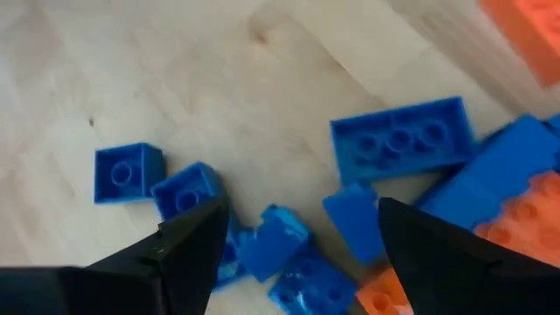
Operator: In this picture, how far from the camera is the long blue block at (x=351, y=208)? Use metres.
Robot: 0.125
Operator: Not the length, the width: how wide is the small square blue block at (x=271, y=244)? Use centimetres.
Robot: 1.9
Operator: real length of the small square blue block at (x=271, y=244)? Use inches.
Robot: 1.2
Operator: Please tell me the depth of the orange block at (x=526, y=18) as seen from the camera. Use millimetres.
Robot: 143
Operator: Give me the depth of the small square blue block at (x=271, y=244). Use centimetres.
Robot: 12.7
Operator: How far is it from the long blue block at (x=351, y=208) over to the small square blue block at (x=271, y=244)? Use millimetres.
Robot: 39
